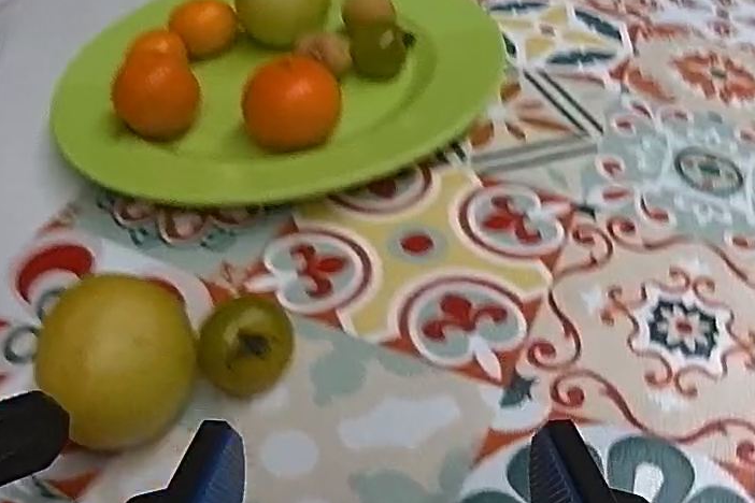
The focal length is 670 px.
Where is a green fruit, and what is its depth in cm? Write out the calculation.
Position in the image: (247, 344)
Endpoints: (211, 385), (280, 305)
Size in pixels = √((280 - 211)² + (385 - 305)²) = 106 px
Real size ≈ 3.1 cm
Distance from the camera = focal length · real size / size in pixels = 670 · 3.1 / 106 = 19.6 cm
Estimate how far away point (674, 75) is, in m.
0.318
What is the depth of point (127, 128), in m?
0.280
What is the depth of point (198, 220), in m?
0.255
